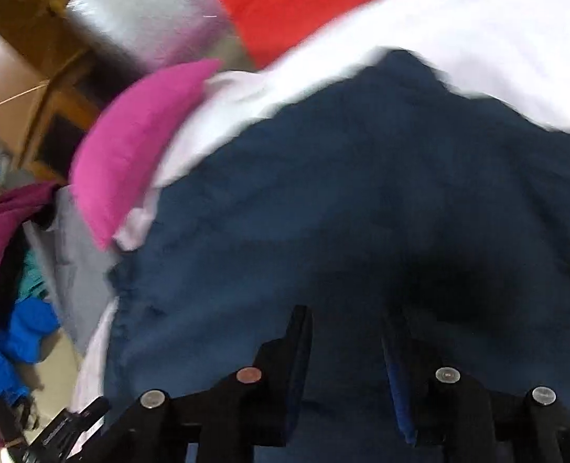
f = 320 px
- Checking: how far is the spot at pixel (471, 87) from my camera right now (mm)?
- around 237 mm
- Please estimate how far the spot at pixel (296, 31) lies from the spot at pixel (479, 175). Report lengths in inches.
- around 24.2 in
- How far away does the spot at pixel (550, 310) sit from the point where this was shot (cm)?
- around 9.3 cm
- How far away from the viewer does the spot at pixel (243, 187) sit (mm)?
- around 259 mm
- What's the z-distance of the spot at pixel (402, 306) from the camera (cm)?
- around 13.9 cm
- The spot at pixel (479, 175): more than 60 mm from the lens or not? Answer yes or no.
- yes
